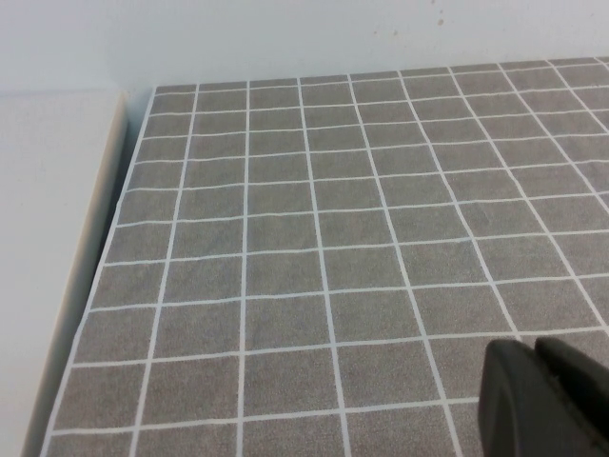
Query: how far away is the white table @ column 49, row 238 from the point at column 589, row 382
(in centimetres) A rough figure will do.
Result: 40
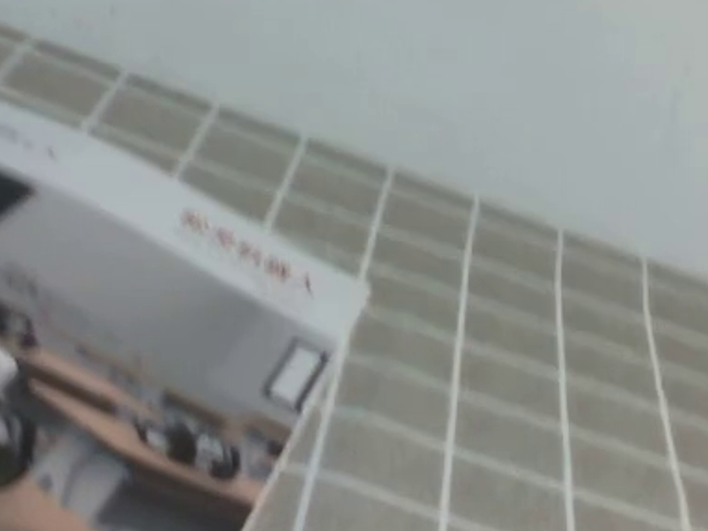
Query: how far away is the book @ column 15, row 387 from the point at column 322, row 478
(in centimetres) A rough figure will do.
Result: 11
